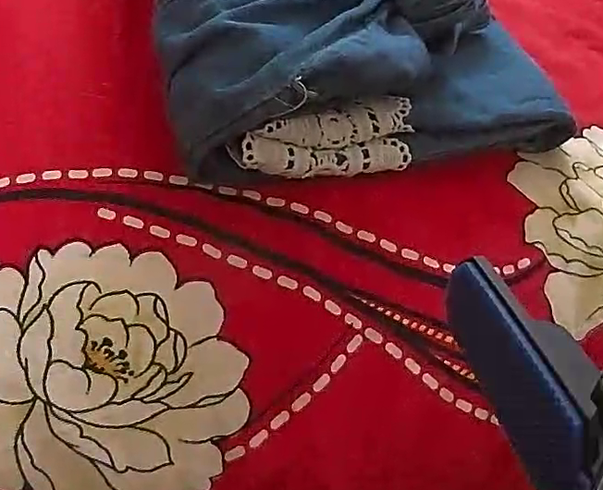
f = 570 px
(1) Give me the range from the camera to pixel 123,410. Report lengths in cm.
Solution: 16 centimeters.
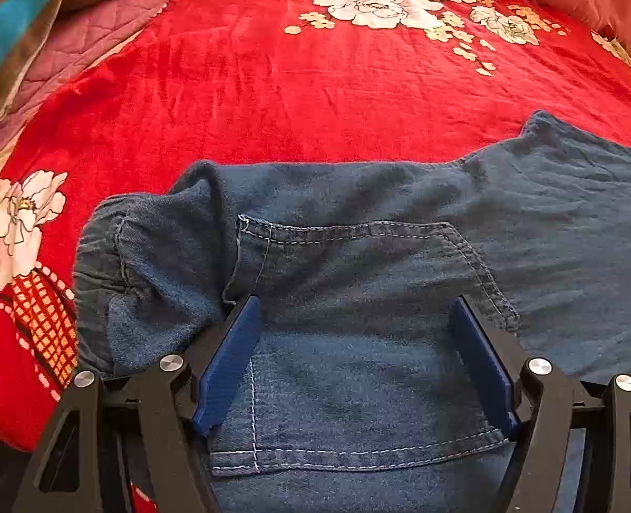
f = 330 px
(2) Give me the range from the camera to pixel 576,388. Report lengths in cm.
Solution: 6 centimeters.
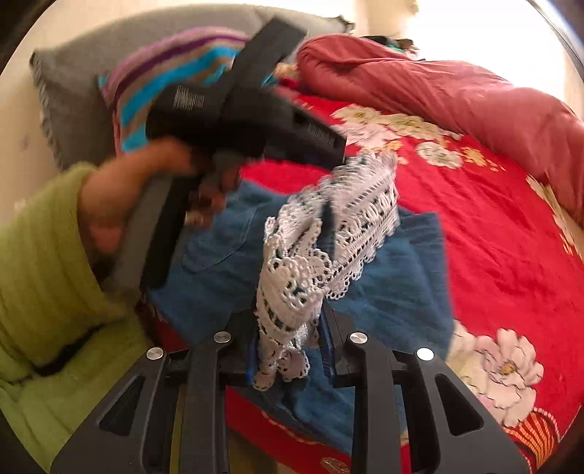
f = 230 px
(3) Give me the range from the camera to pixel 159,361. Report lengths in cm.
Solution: 6 centimeters.
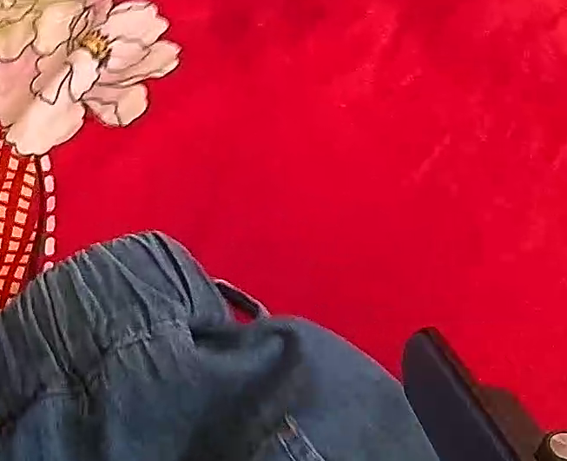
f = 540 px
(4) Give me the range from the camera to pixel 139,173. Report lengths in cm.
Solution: 20 centimeters.
